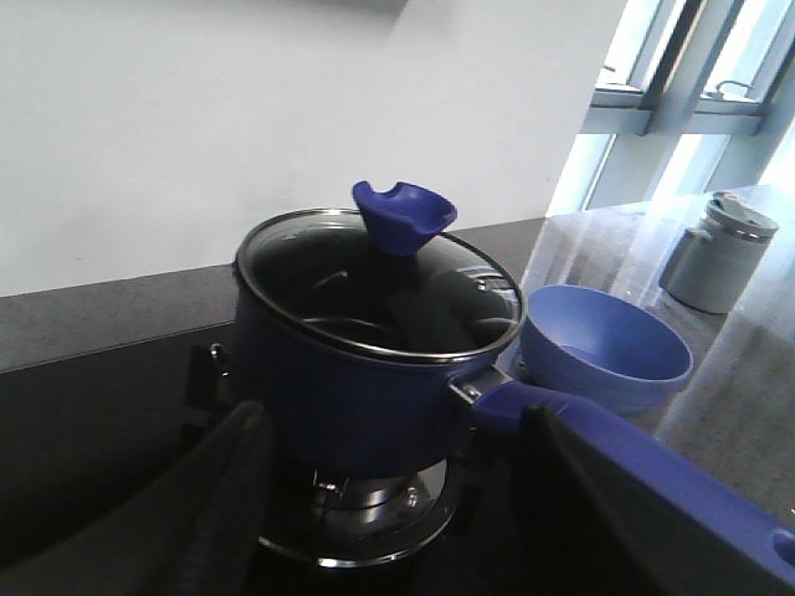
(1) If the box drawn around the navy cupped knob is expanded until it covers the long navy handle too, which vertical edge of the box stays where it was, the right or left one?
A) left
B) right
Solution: A)
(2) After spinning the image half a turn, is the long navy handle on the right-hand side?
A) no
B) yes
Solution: A)
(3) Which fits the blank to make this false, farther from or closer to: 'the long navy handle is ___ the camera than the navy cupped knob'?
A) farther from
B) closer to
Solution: A)
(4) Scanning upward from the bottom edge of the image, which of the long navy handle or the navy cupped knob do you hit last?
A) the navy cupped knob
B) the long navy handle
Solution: A)
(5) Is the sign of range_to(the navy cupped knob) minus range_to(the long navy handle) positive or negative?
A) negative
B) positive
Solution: B)
